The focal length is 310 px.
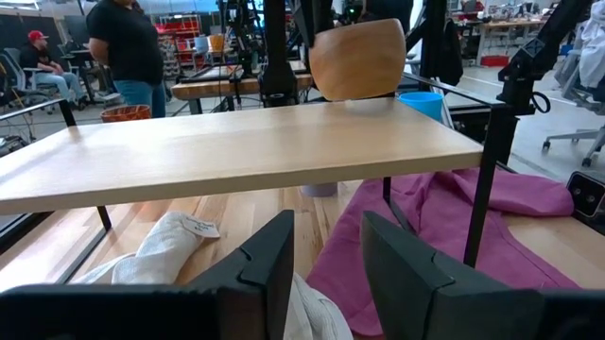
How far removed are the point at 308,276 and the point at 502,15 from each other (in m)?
5.016

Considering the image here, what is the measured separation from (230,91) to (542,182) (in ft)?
5.321

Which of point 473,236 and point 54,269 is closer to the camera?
point 473,236

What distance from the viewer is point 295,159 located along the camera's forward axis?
22.7 cm

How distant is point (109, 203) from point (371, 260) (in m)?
0.188

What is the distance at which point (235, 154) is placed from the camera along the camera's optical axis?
243 millimetres

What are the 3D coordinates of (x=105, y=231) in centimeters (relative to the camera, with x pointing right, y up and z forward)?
(-27.3, -8.1, 41.7)

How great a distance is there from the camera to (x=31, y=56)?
334.6 centimetres

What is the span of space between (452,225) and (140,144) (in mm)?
361

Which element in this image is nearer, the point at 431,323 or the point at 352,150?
the point at 431,323

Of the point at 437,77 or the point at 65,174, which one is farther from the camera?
the point at 437,77

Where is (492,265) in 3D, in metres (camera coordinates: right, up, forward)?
(0.194, -0.096, 0.311)

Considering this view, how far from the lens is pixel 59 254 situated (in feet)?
1.246

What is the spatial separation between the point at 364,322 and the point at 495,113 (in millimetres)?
194

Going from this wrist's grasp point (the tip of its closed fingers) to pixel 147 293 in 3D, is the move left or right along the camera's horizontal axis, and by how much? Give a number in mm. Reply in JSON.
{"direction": "left", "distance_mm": 28}

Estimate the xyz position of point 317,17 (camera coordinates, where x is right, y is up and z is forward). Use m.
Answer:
(0.015, 0.177, 0.347)

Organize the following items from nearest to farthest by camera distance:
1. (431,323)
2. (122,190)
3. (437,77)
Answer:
(431,323) < (122,190) < (437,77)

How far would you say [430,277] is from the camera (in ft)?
0.204

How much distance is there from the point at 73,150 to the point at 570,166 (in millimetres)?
2925

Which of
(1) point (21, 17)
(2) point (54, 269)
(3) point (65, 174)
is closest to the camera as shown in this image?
(3) point (65, 174)

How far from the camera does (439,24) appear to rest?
666mm

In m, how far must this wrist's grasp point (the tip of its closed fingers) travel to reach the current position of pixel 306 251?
0.253

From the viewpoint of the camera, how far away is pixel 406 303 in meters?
0.071

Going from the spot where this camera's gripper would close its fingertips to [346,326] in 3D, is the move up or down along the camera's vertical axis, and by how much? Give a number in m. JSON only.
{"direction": "down", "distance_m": 0.101}

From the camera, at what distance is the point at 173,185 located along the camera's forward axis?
20.3 cm

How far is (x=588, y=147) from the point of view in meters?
2.480

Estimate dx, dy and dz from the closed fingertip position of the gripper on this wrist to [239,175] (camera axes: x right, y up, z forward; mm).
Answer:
(-54, 17, 97)
